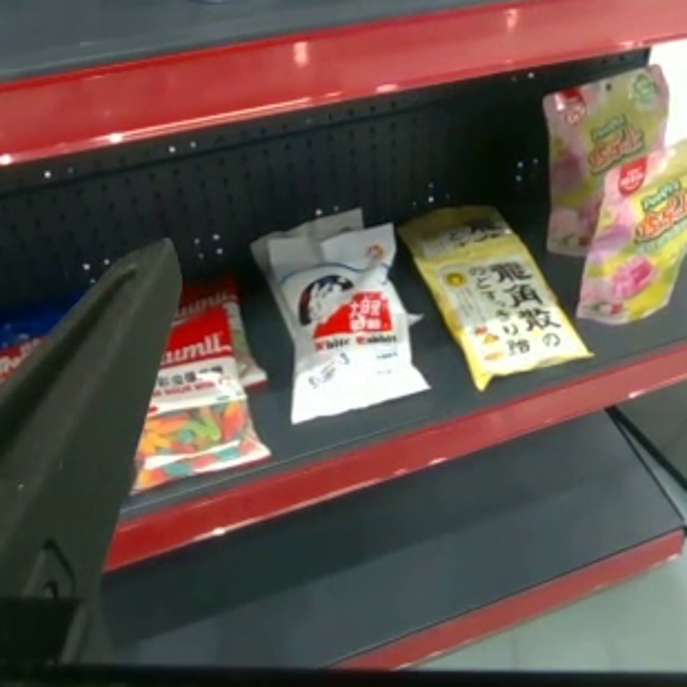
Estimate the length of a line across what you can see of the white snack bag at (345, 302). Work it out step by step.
Real size ~ 19.3 cm
Edges: (336, 236), (361, 408)
Apparent size = sqrt((361 - 336)**2 + (408 - 236)**2) = 174 px
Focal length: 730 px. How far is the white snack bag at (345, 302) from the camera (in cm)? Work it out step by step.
Distance from the camera = focal length * real size / apparent size = 730 * 19.3 / 174 = 81.0 cm
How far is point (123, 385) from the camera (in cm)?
9.7
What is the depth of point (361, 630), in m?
1.030
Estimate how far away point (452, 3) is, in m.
0.430
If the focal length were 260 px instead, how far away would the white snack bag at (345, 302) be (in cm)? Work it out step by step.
Distance from the camera = focal length * real size / apparent size = 260 * 19.3 / 174 = 28.8 cm
